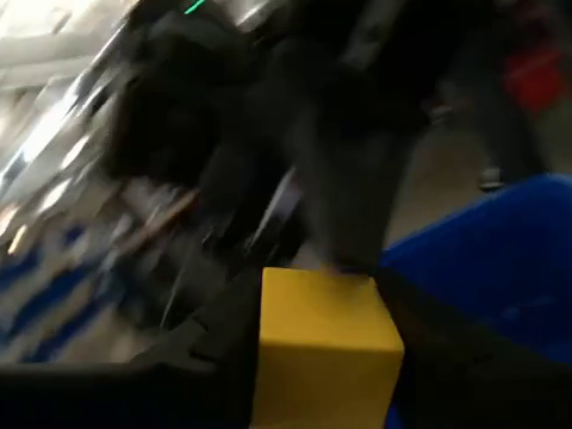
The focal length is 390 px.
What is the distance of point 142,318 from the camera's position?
379.0 cm

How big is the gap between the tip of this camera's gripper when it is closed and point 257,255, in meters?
0.07

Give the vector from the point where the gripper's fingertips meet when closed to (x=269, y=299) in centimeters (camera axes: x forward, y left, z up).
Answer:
(-2.4, 1.3, 0.1)

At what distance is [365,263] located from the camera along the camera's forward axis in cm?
9.3

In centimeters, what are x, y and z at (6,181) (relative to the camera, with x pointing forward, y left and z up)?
(435.9, 319.1, 37.4)

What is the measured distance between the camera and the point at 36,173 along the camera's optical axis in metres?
4.39

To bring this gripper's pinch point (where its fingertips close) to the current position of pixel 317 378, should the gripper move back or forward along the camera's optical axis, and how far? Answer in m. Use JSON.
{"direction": "back", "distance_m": 0.032}

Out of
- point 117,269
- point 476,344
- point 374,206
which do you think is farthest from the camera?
point 117,269

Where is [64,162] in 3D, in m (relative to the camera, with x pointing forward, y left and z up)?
(4.450, 2.566, 0.602)

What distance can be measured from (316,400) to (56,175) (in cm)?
512.4

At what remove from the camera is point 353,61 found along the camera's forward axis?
0.14 metres

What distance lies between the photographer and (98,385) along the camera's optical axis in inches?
1.36

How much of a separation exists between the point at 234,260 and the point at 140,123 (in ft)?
0.23

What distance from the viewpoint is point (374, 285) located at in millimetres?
95

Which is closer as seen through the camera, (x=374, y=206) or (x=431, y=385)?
(x=431, y=385)

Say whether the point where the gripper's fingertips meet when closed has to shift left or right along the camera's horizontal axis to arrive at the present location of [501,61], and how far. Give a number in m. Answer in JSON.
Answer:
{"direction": "right", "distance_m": 0.233}

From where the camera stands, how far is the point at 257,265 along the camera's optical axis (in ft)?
0.57

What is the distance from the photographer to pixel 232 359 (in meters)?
0.06

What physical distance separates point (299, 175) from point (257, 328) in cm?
4.6

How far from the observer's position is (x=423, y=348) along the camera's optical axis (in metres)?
0.07

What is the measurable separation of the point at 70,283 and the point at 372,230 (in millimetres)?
5057

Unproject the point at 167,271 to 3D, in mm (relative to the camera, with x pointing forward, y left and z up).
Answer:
(3752, 1155, -552)

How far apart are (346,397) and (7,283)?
5.36 metres

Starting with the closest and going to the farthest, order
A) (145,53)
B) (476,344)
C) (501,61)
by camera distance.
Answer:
(476,344) < (145,53) < (501,61)
